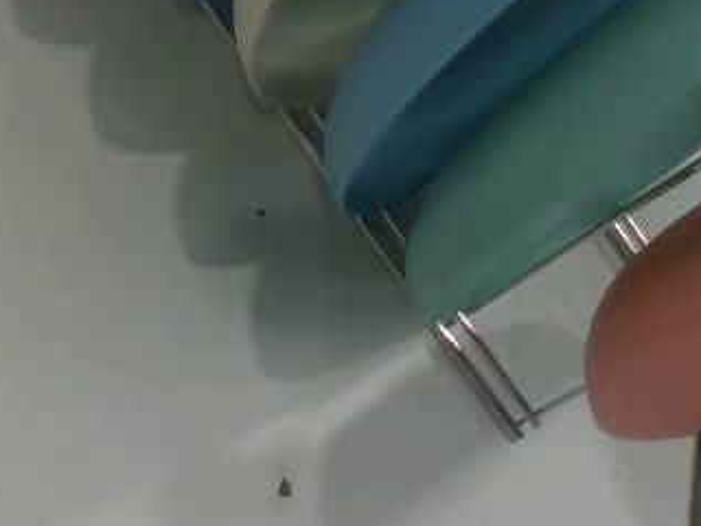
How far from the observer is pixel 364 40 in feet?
0.966

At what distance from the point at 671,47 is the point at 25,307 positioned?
6.91 inches

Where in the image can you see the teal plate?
(695, 115)

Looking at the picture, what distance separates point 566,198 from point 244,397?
124 mm

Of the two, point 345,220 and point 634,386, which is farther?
point 345,220

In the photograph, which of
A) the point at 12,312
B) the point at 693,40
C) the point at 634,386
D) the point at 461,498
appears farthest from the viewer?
the point at 461,498

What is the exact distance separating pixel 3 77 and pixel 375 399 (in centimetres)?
13.1

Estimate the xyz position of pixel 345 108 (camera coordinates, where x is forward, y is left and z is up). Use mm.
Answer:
(305, 1, 35)

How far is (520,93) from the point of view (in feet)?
0.933

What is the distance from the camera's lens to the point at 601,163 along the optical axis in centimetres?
26.2

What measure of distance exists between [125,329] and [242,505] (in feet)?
0.176

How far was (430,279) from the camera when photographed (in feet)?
1.037

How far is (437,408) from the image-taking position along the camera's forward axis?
0.388 m

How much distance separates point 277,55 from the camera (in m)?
0.341

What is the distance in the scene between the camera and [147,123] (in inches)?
14.83

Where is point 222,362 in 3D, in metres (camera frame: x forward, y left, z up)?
(0.361, 0.033, -0.026)

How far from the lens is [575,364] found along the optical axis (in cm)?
41.7

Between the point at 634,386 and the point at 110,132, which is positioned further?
the point at 110,132
